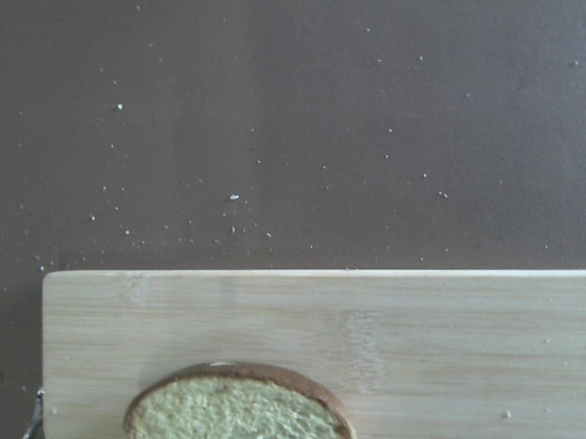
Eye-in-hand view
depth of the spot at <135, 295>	225 mm
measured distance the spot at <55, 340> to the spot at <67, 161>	97 mm
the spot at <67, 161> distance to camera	243 mm
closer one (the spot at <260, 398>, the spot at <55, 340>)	the spot at <260, 398>
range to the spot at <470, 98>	214 mm
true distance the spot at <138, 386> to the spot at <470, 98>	220 mm
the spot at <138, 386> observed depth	223 mm
